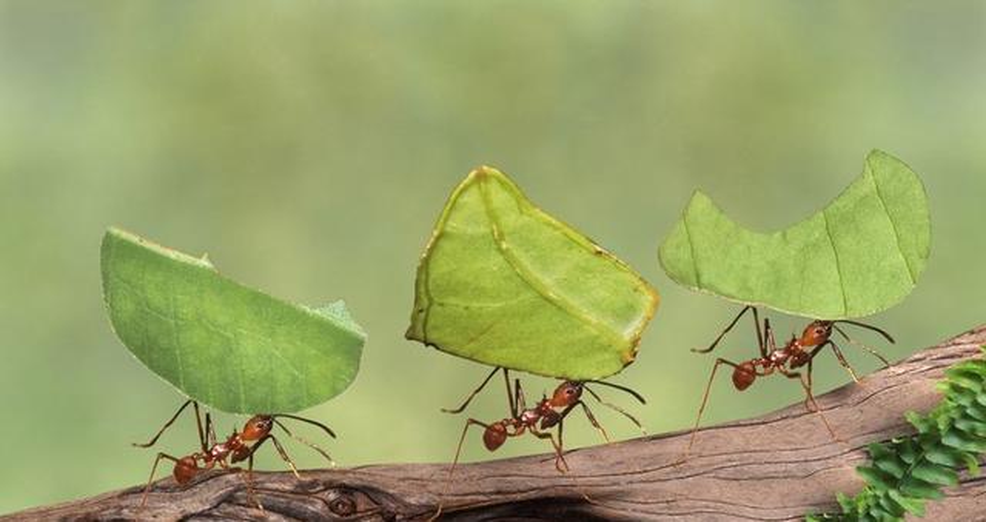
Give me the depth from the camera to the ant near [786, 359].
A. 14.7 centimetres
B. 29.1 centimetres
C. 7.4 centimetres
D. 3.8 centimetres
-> A. 14.7 centimetres
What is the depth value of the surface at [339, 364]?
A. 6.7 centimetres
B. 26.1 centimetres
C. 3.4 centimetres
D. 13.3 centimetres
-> D. 13.3 centimetres
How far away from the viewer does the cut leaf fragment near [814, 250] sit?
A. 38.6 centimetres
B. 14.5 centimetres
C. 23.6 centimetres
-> B. 14.5 centimetres
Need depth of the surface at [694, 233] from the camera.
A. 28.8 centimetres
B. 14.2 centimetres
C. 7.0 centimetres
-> B. 14.2 centimetres
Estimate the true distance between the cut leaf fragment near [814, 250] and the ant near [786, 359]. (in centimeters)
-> 0.8 centimetres
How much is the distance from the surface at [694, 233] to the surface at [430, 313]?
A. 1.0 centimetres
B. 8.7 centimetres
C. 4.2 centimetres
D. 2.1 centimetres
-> D. 2.1 centimetres
